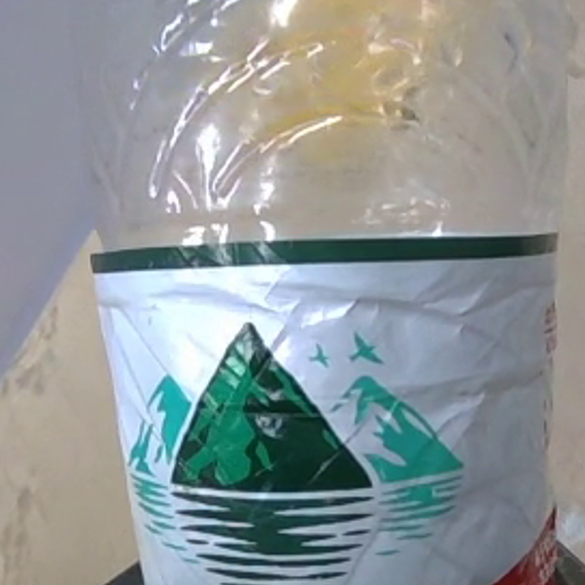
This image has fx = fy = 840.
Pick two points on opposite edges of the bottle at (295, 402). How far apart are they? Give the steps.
Physical size ≈ 4.9 cm
Edge pixels: (117, 402), (549, 402)
Size in the image = 549 - 117 = 432 px
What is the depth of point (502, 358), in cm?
8.9
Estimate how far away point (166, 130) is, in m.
0.082
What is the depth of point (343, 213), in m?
0.080
